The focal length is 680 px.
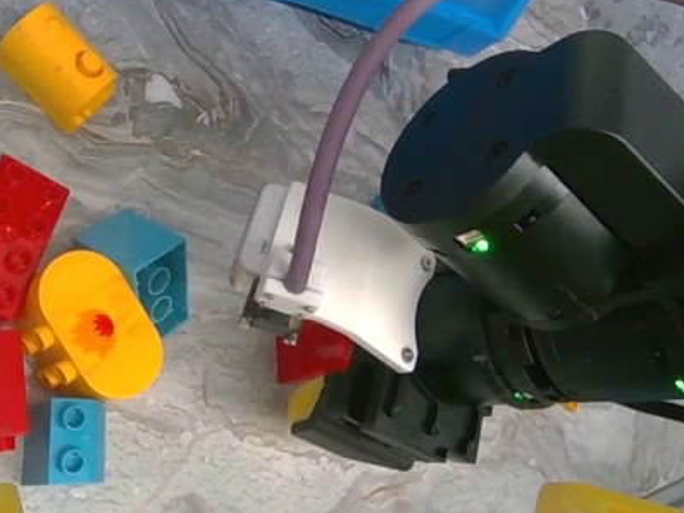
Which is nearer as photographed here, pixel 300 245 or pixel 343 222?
pixel 300 245

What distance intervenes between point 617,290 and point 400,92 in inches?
13.42

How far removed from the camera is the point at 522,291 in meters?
0.19

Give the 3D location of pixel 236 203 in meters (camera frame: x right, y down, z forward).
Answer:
(-0.058, -0.029, 0.367)

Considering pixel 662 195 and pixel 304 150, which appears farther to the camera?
pixel 304 150

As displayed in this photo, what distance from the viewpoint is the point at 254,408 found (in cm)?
33.7

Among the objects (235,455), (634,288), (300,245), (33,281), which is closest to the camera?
(634,288)

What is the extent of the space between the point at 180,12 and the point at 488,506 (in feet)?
1.18

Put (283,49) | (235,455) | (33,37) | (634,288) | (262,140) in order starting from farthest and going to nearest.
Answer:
(283,49) → (262,140) → (235,455) → (33,37) → (634,288)

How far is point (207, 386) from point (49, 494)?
0.09 metres

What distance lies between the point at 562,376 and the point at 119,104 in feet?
0.79

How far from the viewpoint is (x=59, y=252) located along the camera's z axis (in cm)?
28.7

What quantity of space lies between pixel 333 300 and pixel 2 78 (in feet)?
0.60

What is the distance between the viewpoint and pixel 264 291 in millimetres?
234

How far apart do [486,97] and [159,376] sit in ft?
0.65

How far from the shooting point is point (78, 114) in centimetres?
29.4

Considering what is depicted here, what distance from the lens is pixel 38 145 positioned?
11.60 inches

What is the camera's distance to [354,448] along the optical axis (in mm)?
303

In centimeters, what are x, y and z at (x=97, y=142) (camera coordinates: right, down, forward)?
(-11.8, -5.5, 31.6)

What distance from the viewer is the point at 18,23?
0.28 meters

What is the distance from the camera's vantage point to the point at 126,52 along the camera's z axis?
0.34m

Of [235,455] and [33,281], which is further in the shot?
[235,455]

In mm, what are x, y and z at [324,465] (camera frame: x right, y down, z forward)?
(-9, 111, 359)
